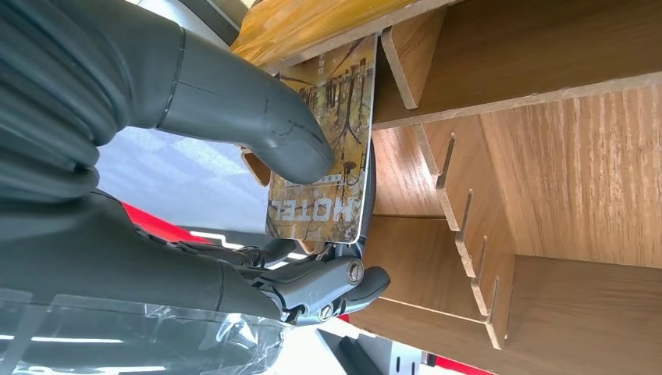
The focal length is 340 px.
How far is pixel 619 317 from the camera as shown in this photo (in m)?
0.17

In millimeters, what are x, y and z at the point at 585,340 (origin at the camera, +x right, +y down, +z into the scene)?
(130, 76, 170)

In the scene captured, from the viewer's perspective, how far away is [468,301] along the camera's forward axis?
0.19 m

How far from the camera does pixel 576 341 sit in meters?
0.17

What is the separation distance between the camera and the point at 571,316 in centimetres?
17.8

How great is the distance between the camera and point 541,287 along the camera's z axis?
19.2 cm

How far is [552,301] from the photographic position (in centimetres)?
18.6

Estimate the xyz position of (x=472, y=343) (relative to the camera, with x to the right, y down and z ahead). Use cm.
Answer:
(8.7, 9.2, 20.4)

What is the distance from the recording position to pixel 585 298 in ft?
0.58

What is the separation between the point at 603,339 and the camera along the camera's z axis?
166 mm

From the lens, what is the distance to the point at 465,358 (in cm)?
20.2
